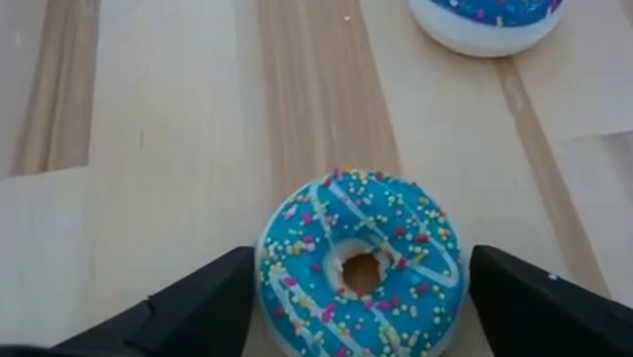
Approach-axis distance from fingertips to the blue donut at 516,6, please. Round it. ~2 cm
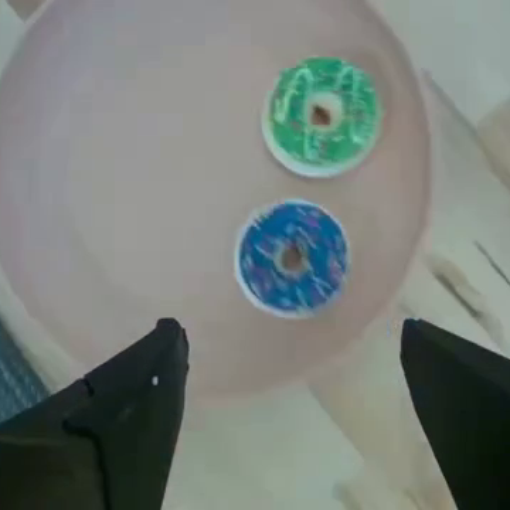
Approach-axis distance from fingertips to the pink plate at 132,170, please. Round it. ~12 cm
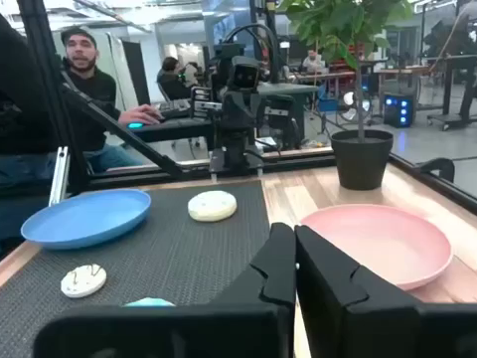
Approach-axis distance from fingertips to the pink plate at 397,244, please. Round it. ~28 cm
